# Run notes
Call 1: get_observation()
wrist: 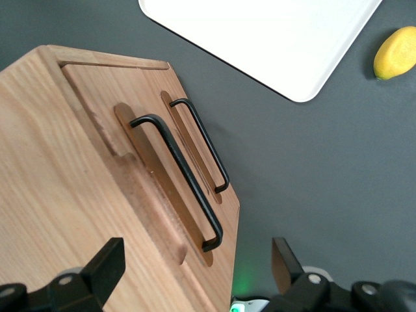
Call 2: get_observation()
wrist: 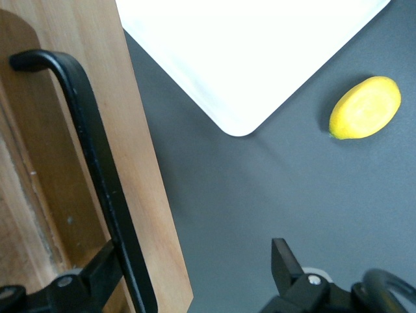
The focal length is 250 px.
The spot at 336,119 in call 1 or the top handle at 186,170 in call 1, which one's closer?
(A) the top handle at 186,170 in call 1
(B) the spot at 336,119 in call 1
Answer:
A
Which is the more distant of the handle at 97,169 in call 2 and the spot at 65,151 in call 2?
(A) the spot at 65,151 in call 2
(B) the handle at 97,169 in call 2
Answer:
A
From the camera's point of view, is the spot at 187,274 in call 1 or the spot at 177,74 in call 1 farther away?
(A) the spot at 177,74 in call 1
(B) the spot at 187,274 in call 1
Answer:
A
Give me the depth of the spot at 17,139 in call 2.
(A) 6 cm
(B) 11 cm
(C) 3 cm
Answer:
B
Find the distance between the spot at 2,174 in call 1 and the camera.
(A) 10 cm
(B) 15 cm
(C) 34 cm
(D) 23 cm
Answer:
D
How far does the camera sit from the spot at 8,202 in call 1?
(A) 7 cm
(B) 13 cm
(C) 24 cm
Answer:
C
